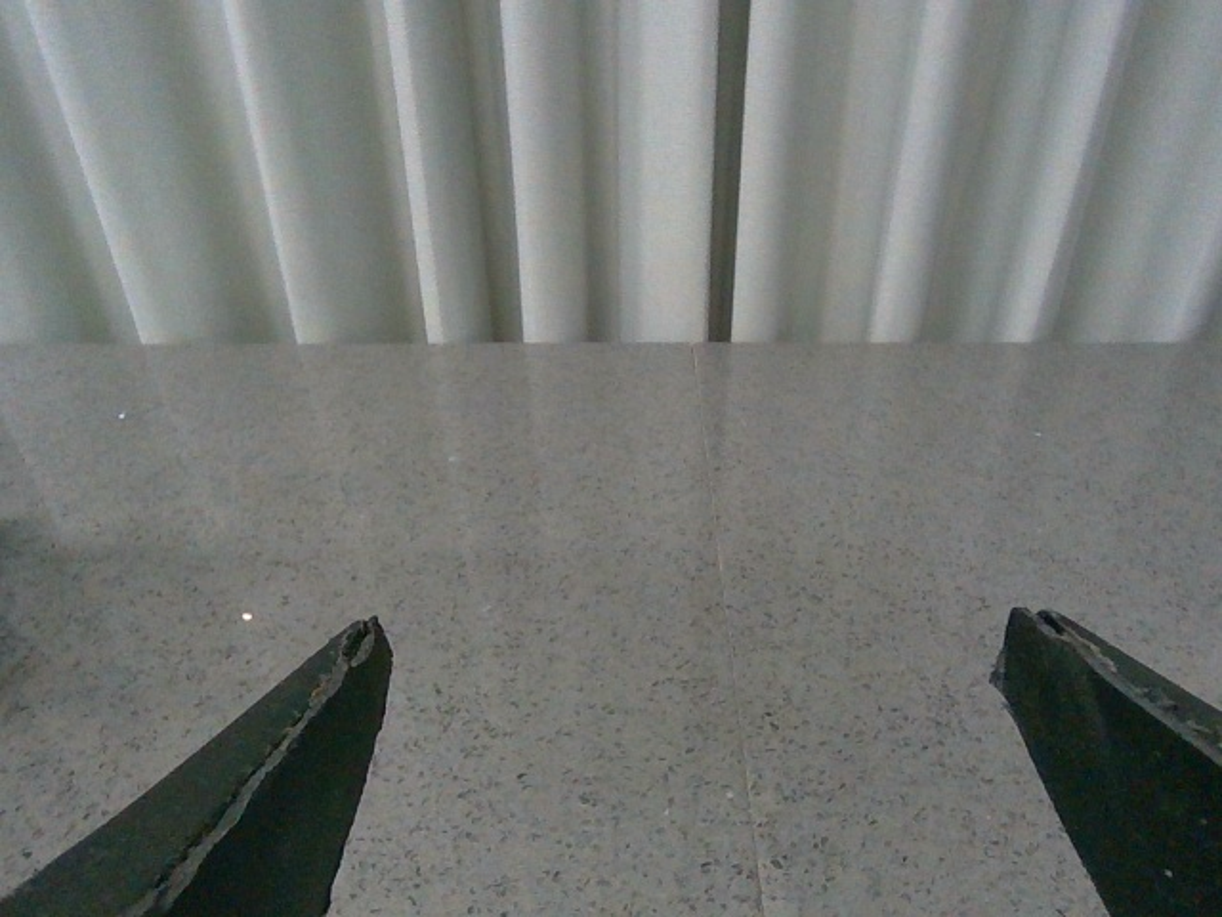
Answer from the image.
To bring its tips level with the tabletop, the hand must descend 16 cm.
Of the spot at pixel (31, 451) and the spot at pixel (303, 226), the spot at pixel (303, 226) is higher.
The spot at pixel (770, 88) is 20 cm above the tabletop.
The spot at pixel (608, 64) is 22 cm above the tabletop.
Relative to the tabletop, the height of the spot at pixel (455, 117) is 18 cm.
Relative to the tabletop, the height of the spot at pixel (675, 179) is 14 cm.
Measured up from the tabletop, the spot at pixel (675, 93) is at 20 cm.
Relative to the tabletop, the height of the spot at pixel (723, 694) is 0 cm.
